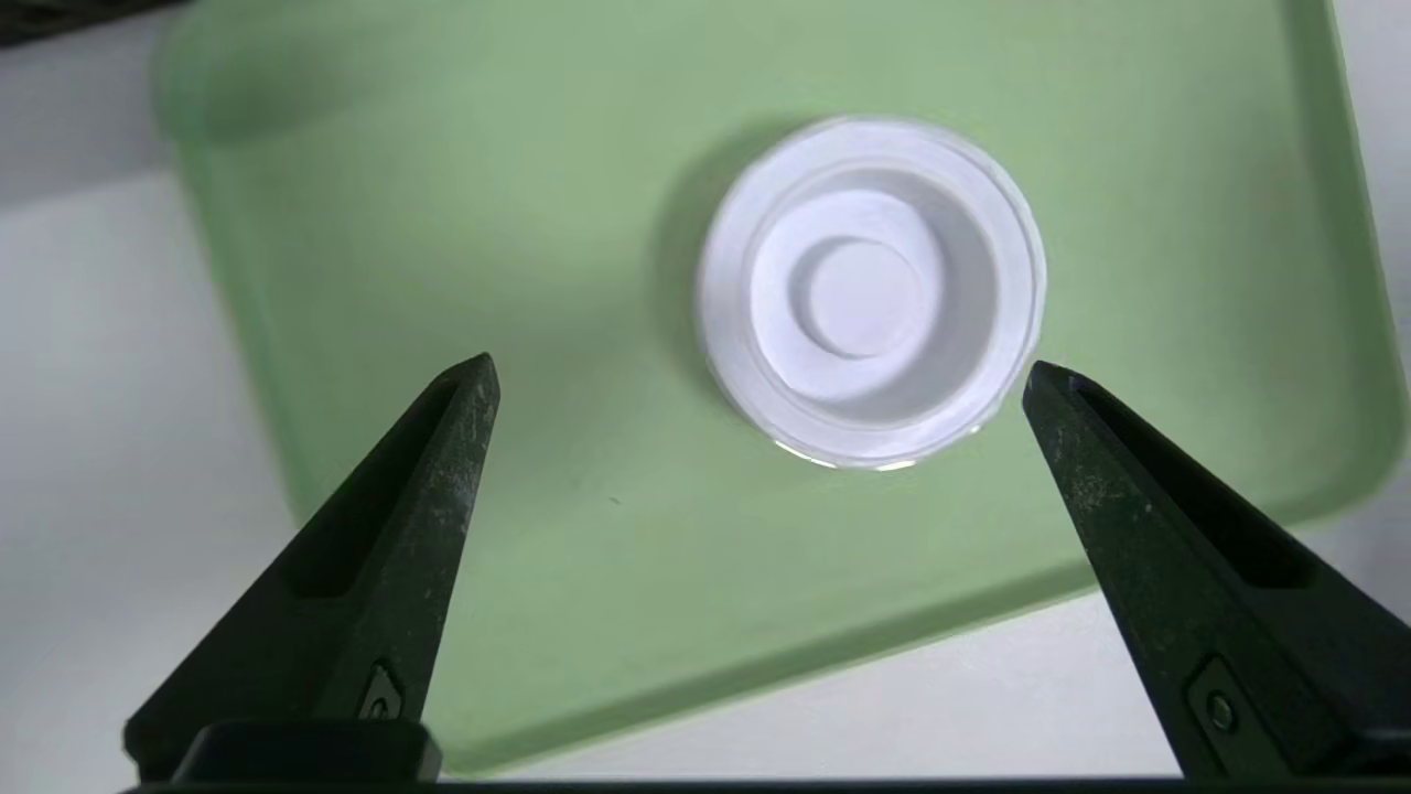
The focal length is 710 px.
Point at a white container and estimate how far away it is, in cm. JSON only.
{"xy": [869, 288], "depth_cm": 22.5}
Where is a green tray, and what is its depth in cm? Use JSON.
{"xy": [463, 161], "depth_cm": 23.4}
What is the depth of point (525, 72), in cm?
23.3
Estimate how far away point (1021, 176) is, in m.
0.25
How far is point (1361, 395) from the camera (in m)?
0.26
